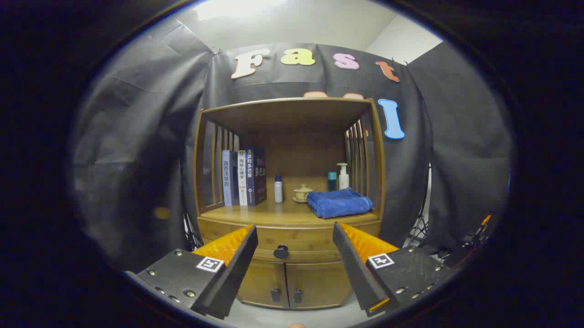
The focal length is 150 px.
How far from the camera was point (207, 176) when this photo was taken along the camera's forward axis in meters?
0.744

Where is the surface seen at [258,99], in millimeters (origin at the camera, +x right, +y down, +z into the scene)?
(-216, -467, 761)

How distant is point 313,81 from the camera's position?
0.746 meters

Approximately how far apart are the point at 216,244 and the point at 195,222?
0.857m

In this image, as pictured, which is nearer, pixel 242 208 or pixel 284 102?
pixel 284 102

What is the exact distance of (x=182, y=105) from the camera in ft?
1.852

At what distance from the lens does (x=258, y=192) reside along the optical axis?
628mm

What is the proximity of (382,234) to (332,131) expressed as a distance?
805 mm

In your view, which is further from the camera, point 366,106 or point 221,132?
point 221,132

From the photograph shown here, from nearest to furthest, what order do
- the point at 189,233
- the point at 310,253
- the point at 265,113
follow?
the point at 310,253 → the point at 265,113 → the point at 189,233

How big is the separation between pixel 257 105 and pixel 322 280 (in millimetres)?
725

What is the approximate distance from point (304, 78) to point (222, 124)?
1.925ft

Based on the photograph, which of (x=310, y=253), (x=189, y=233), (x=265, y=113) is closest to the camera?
(x=310, y=253)

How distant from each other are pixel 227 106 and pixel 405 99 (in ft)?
3.575

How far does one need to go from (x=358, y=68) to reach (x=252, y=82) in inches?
28.59

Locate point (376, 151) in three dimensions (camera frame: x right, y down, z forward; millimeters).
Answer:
(255, -67, 417)

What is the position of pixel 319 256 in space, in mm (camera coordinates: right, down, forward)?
(72, 298, 376)

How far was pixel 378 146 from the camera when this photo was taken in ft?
1.316

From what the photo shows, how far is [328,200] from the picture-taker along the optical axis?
0.468 meters

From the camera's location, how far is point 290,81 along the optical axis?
0.750 m

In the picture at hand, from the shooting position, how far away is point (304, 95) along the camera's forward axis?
29.57 inches

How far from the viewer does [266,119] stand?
551 mm

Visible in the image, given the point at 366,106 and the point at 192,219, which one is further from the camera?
the point at 192,219
